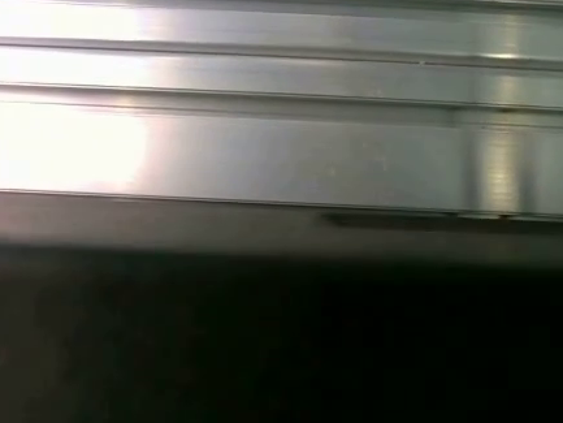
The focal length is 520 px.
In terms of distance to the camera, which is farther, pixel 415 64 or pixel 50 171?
pixel 50 171

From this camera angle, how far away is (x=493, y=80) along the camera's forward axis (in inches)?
7.61

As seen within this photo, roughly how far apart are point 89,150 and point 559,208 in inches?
7.56

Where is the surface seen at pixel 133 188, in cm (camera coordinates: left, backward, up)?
(5.9, -21.2, 1.0)

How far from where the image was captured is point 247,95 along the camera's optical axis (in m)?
0.201

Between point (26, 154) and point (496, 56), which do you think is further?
point (26, 154)

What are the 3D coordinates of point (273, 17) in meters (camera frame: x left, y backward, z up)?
(0.003, -0.194, 0.074)

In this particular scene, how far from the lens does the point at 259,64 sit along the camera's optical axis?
7.79 inches

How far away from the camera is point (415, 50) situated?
19.3cm

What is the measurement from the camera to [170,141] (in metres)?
0.207

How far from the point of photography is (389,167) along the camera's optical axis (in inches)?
8.12

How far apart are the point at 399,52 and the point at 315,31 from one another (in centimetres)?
3.4

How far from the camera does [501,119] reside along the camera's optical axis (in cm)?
20.1

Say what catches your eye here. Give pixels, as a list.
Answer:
- dark band [321,376]

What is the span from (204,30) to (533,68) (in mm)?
128

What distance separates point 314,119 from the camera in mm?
205
